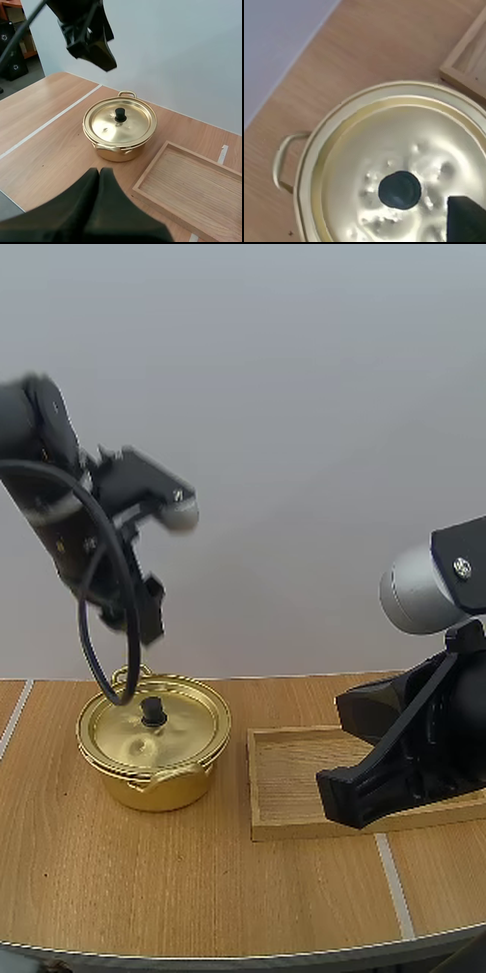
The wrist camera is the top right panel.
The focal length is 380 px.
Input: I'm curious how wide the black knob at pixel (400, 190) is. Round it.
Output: approx. 3 cm
